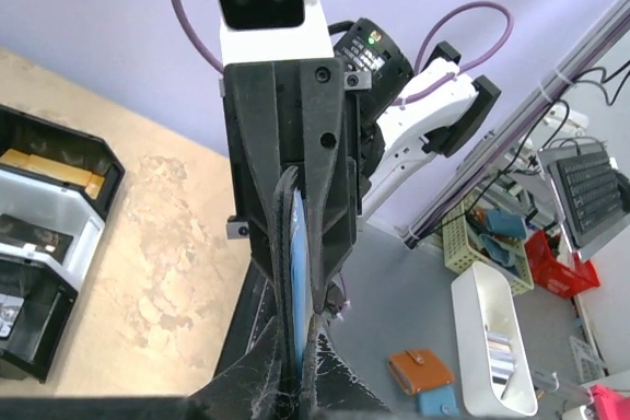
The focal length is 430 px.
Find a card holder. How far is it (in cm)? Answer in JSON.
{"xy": [418, 370], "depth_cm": 73.2}
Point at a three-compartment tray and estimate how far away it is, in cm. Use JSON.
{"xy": [46, 179], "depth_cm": 55.0}
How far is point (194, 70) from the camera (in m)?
0.794
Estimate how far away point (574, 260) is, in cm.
303.9
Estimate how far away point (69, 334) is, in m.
0.528
